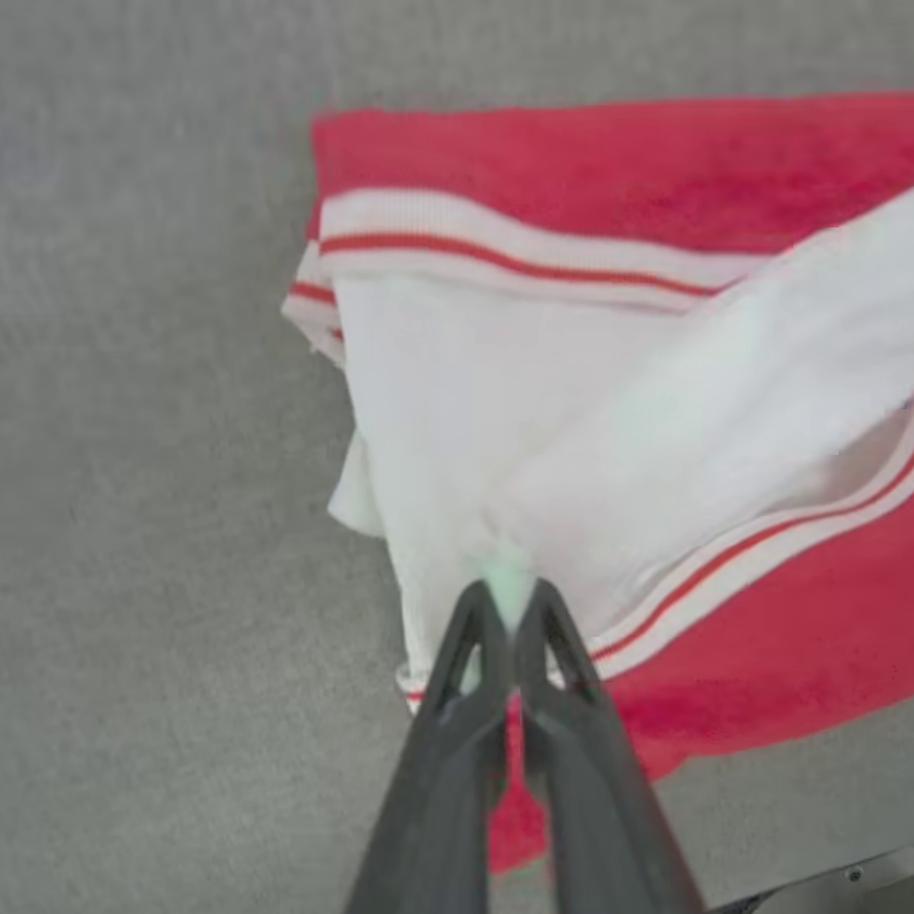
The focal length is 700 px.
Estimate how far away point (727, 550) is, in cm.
18.8
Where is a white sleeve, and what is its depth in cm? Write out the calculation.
Position in the image: (746, 411)
Edge pixels: (746, 277), (844, 449)
Size in pixels = sqrt((844 - 746)**2 + (449 - 277)**2) = 198 px
Actual size ~ 5.3 cm
Depth = focal length * actual size / size in pixels = 700 * 5.3 / 198 = 18.7 cm
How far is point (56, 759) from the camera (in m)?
0.210
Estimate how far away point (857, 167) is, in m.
0.176
